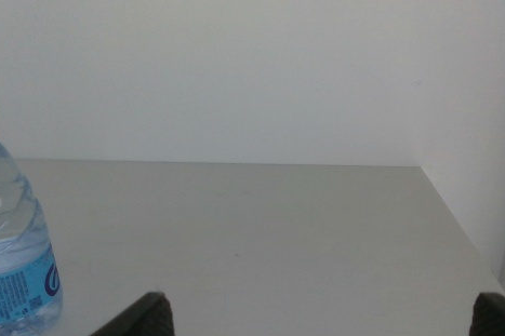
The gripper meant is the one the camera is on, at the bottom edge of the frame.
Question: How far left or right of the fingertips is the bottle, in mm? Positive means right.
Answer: -191

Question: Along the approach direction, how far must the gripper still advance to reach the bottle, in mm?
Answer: 171

